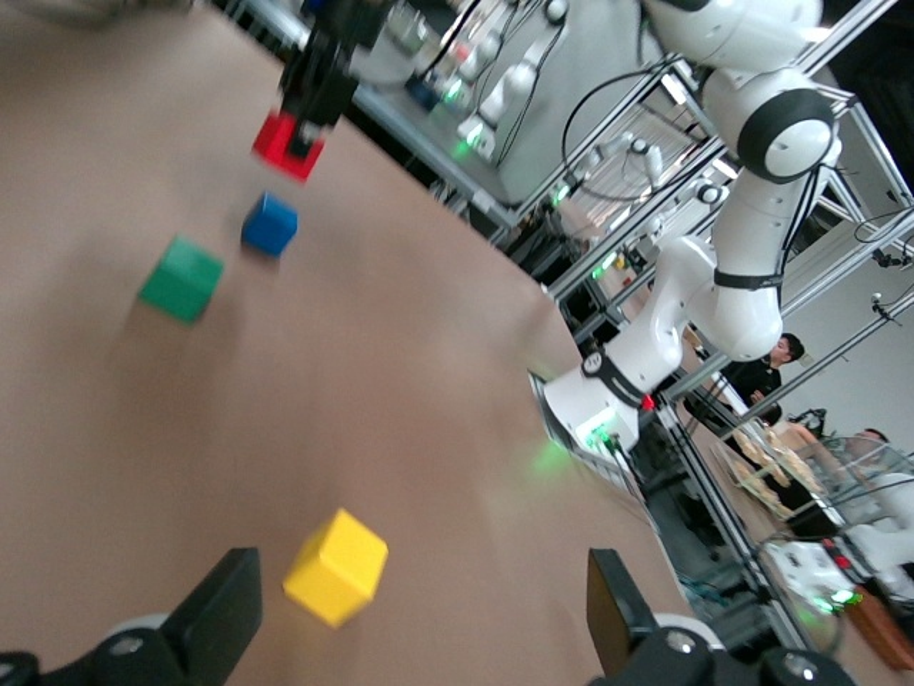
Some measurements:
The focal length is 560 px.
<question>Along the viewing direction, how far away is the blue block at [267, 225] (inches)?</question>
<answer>26.7 inches</answer>
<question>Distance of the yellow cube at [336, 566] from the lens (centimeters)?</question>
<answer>38.7 centimeters</answer>
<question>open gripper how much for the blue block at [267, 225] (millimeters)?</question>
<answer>59 millimeters</answer>
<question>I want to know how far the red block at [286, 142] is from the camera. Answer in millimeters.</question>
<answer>557 millimeters</answer>
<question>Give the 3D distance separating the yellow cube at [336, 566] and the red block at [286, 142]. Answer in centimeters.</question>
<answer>41.0 centimeters</answer>
